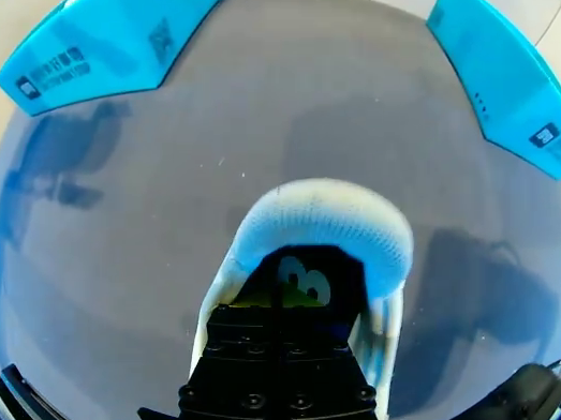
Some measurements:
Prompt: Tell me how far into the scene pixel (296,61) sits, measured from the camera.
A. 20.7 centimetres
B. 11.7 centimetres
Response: A. 20.7 centimetres

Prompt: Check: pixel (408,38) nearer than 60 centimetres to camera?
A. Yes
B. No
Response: A. Yes

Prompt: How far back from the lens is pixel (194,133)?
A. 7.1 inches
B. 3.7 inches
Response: A. 7.1 inches

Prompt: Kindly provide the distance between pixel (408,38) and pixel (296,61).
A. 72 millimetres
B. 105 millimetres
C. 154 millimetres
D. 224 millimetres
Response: D. 224 millimetres

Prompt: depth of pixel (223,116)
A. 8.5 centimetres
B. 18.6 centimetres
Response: B. 18.6 centimetres

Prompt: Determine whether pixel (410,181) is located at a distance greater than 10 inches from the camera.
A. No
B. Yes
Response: A. No

